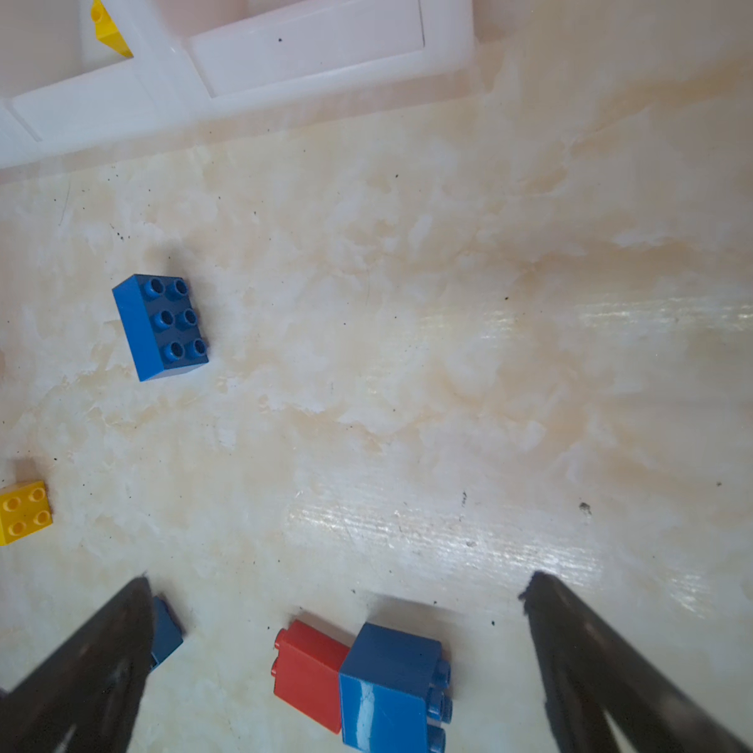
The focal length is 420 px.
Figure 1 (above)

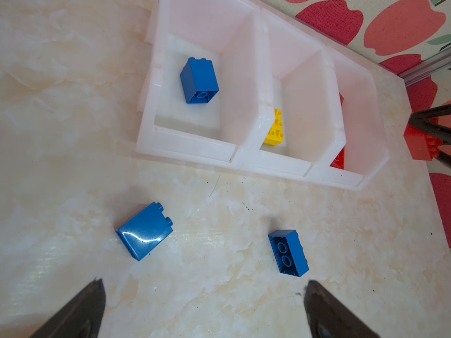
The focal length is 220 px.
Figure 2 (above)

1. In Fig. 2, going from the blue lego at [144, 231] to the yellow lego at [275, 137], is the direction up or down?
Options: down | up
up
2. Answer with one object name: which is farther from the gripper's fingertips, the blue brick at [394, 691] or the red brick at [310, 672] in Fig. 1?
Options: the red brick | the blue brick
the red brick
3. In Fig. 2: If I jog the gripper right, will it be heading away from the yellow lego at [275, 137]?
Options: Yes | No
No
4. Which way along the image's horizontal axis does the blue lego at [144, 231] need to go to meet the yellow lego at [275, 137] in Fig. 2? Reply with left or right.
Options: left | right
right
